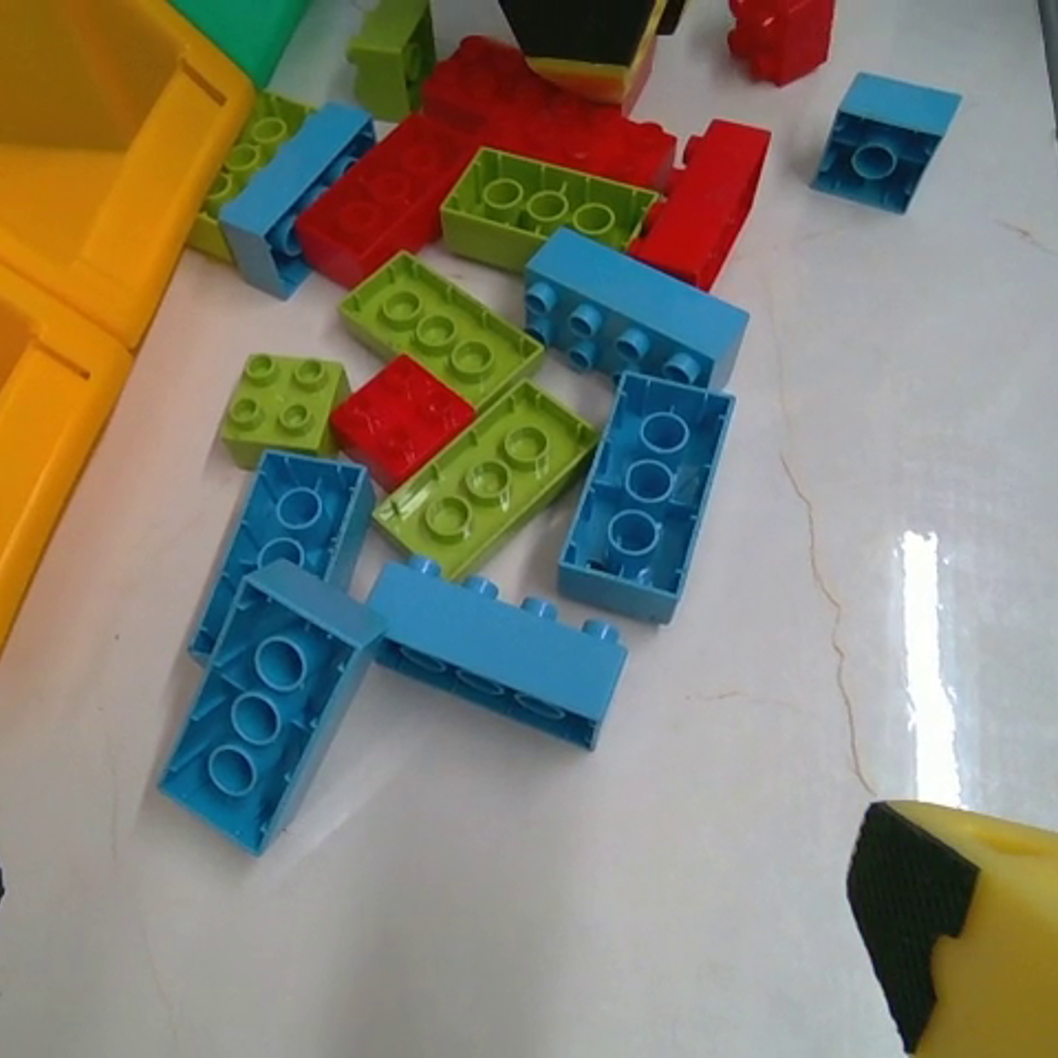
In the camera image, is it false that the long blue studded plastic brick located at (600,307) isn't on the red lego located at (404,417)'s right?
yes
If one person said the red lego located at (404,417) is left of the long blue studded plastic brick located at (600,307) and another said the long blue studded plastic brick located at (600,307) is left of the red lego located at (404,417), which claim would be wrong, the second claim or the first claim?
the second claim
